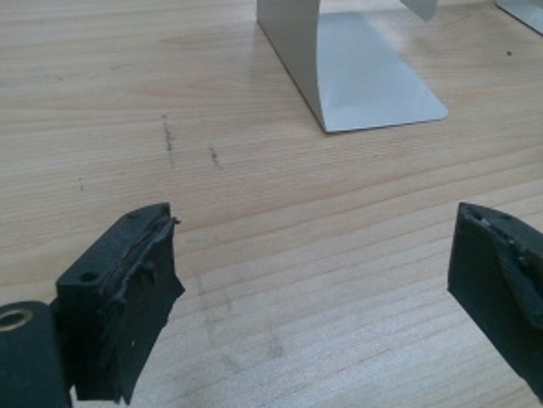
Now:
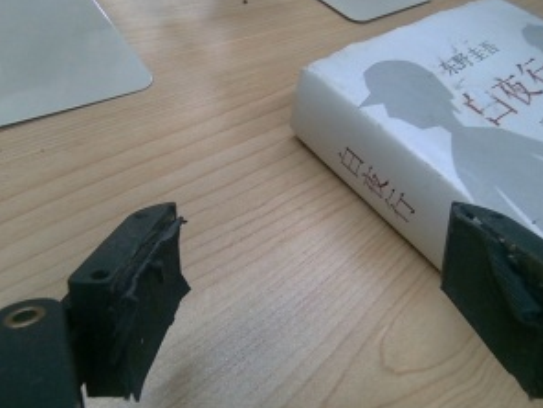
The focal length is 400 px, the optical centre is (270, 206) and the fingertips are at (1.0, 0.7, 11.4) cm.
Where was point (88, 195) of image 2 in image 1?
[420, 198]
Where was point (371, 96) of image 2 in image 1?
out of view
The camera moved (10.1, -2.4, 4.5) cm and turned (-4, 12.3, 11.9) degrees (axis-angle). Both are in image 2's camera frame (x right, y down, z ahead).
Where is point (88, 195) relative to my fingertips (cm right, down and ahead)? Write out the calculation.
In image 1: (420, 198)
Lens distortion: small
Without the rotation = (420, 198) rotated by (4, -12.3, -11.9) degrees = (322, 151)
Disparity in x = 322 - 88 = 234 px
Pixels from centre = 322 - 270 = 52 px
Depth = (focal length × move right - pixels from centre × move ahead) / disparity = (400 × 10.1 - 52 × 4.5) / 234 = (4040 - 234) / 234 = 3806 / 234 = 16.3 cm
Right of the camera = (x - centre x) × depth / focal length = (88 - 270) × 16.3 / 400 = -7.4 cm
Down from the camera = (y - centre y) × depth / focal length = (195 - 206) × 16.3 / 400 = -0.4 cm
From the fingertips = (right, down, depth) - fingertips = (-7.4, -0.4, 16.3) - (1.0, 0.7, 11.4) = (-8.4, -1.1, 4.9) cm
Between the fingers? no
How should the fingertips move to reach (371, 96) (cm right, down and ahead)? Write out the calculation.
In image 1: out of view, so can't triangulate
Estimated depth ≈ 15.6 cm
Right of the camera = (x - centre x) × depth / focal length = (371 - 270) × 15.6 / 400 = 3.9 cm
Down from the camera = (y - centre y) × depth / focal length = (96 - 206) × 15.6 / 400 = -4.3 cm
From the fingertips = (right, down, depth) - fingertips = (3.9, -4.3, 15.6) - (1.0, 0.7, 11.4) = (2.9, -5.0, 4.2) cm
Between the fingers? no
